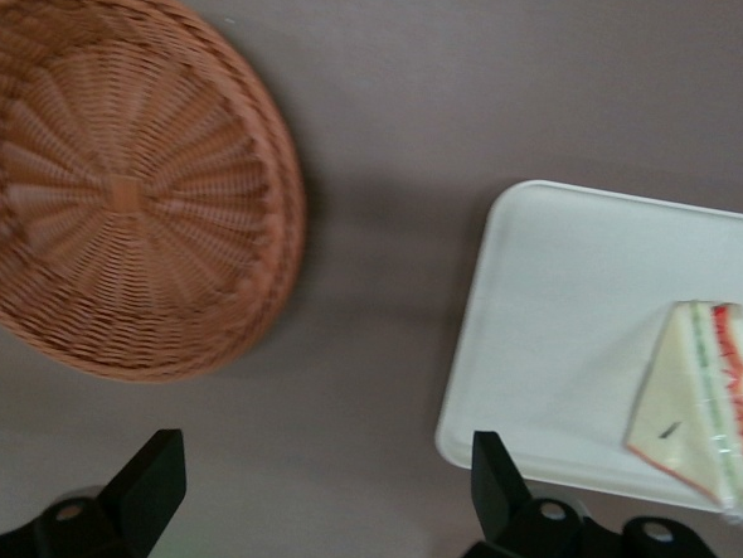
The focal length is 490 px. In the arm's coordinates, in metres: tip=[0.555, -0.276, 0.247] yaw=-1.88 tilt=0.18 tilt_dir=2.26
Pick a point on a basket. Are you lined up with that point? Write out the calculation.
Basket: at (134, 209)
Where the gripper would land: (380, 249)
Error right in the picture ≈ -0.196 m
Error up in the picture ≈ 0.035 m
Picture right, in the arm's axes = (cos(yaw), sin(yaw)) = (cos(-1.88), sin(-1.88)) = (-0.304, -0.953)
Picture up, in the arm's axes = (-sin(yaw), cos(yaw)) = (0.953, -0.304)
Move = error right × picture right + error up × picture up = -0.196 × (-0.304, -0.953) + 0.035 × (0.953, -0.304) = (0.093, 0.176) m
Target = tip + move = (0.555, -0.276) + (0.093, 0.176) = (0.648, -0.100) m
Distance to move = √(0.093² + 0.176²) = 0.199 m
Lined up (within 0.02 m)? 0.199 ≥ 0.02, so no
